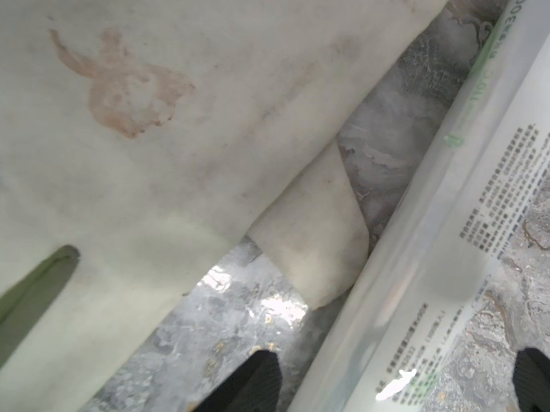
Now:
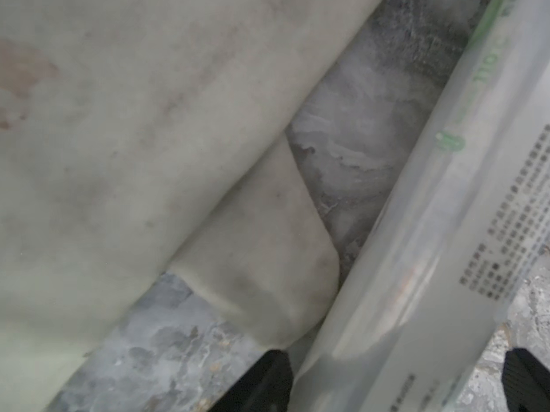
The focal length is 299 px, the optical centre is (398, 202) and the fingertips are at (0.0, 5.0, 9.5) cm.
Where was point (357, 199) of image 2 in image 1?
[383, 190]
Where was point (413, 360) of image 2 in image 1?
[426, 294]
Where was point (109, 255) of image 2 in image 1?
[213, 216]
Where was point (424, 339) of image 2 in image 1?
[434, 279]
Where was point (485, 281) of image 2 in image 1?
[478, 236]
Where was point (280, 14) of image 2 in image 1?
[342, 55]
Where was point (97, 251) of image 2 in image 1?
[208, 212]
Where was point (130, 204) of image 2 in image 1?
[233, 180]
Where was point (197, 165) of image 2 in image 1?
[279, 154]
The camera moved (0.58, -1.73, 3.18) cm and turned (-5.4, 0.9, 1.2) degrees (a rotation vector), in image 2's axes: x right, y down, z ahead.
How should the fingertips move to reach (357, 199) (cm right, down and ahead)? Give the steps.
Same point in image 1: (383, 190)
Lens distortion: small
Corrected for the turn = (383, 190) rotated by (5.4, -0.9, -1.2) degrees = (378, 162)
Shift in y = 162 − 199 = -37 px
Pixels from centre = 162 − 202 = -40 px
Depth = (focal length × move down − pixels from centre × move ahead) ÷ shift = (299 × (-1.73) − (-40) × 3.18) ÷ (-37) = (-517.27 − (-127.2)) ÷ (-37) = -390.07 ÷ (-37) = 10.5 cm
Right of the camera = (x − centre x) × depth ÷ focal length = (357 − 398) × 10.5 ÷ 299 = -1.4 cm
Down from the camera = (y − centre y) × depth ÷ focal length = (199 − 202) × 10.5 ÷ 299 = -0.1 cm
From the fingertips = (right, down, depth) − fingertips = (-1.4, -0.1, 10.5) − (0.0, 5.0, 9.5) = (-1.4, -5.1, 1.0) cm
Between the fingers? no
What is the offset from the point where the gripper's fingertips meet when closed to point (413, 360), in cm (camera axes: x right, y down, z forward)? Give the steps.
Same point in image 1: (426, 294)
Lens distortion: small
Corrected for the turn = (426, 294) rotated by (5.4, -0.9, -1.2) degrees = (422, 263)
Shift in y = 263 − 360 = -97 px
Pixels from centre = 263 − 202 = 61 px
Depth = (focal length × move down − pixels from centre × move ahead) ÷ shift = (299 × (-1.73) − 61 × 3.18) ÷ (-97) = (-517.27 − 193.98) ÷ (-97) = -711.25 ÷ (-97) = 7.3 cm
Right of the camera ≈ 0.4 cm
Down from the camera ≈ 3.6 cm
From the fingertips = (right, down, depth) − fingertips = (0.4, 3.6, 7.3) − (0.0, 5.0, 9.5) = (0.4, -1.4, -2.2) cm
Between the fingers? no
